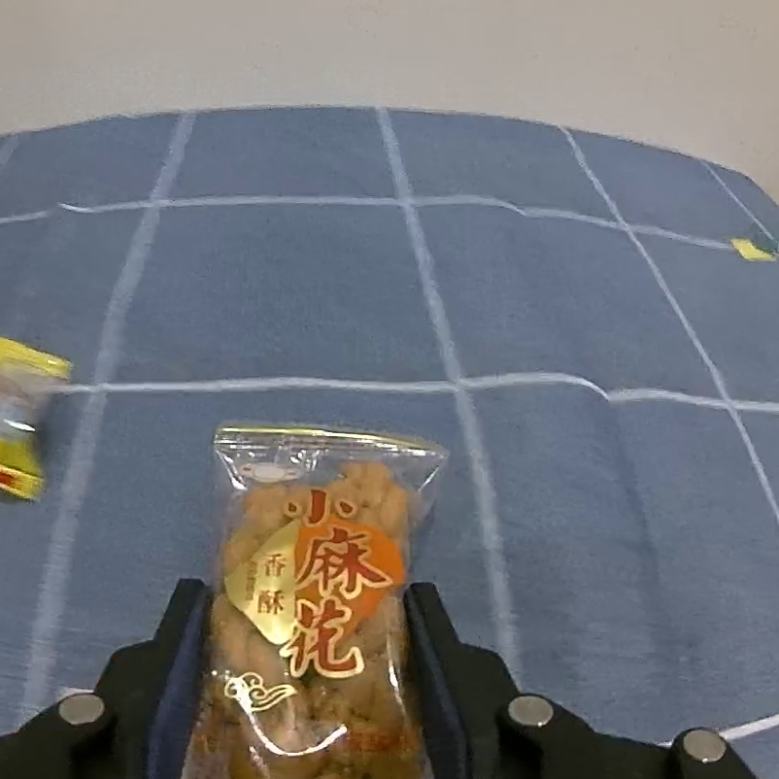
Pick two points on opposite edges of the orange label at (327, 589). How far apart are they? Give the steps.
Physical size ~ 3.0 cm
Endpoints: (274, 644), (383, 533)
Apparent size = sqrt((383 - 274)**2 + (644 - 533)**2) = 156 px
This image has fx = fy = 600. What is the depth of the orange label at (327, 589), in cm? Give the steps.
Distance = focal length * physical size / apparent size = 600 * 3.0 / 156 = 11.5 cm
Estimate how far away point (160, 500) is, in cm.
17.5
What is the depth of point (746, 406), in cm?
19.8
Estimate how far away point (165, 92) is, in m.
0.34
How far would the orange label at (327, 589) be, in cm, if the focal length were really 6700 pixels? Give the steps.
Distance = focal length * physical size / apparent size = 6700 * 3.0 / 156 = 128.8 cm
